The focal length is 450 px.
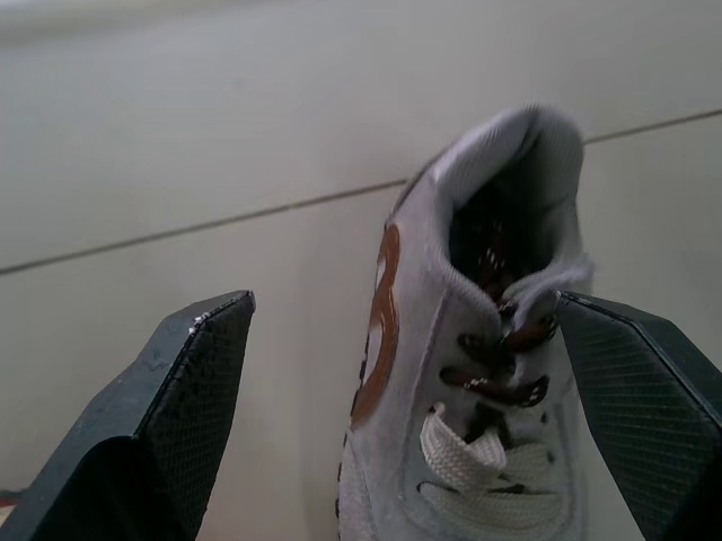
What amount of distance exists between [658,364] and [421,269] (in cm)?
6.0

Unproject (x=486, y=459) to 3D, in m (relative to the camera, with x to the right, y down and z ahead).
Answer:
(0.027, 0.042, 0.098)

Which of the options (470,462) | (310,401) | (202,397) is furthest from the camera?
(310,401)

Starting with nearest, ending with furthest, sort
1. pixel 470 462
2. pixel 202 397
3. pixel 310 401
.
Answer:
pixel 202 397 < pixel 470 462 < pixel 310 401

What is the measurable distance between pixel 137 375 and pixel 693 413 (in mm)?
79

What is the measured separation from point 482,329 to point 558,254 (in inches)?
1.21

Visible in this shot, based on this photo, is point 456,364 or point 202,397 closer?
point 202,397

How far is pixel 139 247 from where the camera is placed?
0.158m

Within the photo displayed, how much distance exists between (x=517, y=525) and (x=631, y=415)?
0.186 feet

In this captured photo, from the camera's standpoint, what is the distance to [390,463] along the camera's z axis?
121mm

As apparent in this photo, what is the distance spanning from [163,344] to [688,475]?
0.079 meters

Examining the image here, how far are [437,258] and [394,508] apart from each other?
0.070 meters

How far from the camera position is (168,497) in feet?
0.204

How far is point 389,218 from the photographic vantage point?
160mm

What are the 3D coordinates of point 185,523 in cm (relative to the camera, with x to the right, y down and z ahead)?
(-2.7, 3.8, 6.6)

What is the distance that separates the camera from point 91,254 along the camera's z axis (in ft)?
0.518

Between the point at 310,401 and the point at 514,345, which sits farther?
the point at 310,401

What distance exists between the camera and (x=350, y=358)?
150 millimetres

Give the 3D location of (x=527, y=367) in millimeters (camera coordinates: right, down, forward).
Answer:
(38, 23, 104)

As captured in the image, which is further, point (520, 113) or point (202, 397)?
point (520, 113)

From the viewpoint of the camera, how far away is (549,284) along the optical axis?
0.105 meters

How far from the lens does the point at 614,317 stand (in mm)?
80

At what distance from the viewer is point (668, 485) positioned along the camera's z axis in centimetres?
6.5
